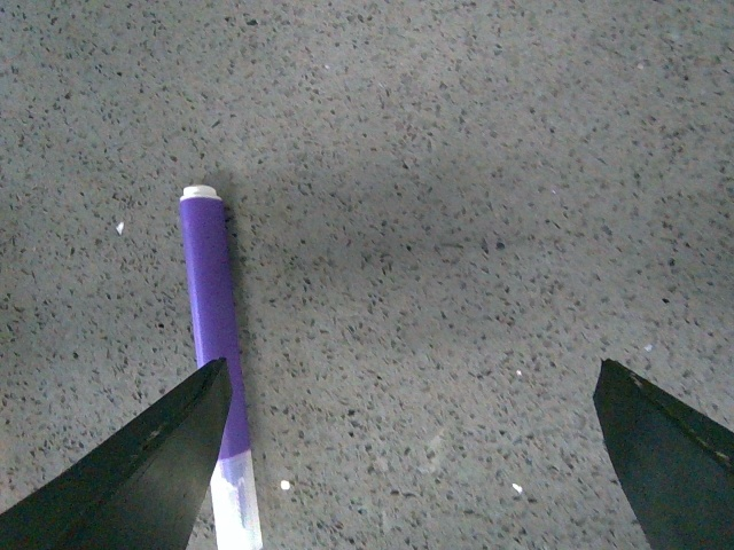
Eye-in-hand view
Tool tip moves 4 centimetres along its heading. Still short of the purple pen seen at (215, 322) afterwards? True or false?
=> true
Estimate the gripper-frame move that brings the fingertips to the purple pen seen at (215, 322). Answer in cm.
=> left: 6.2 centimetres, down: 2.4 centimetres, forward: 5.5 centimetres
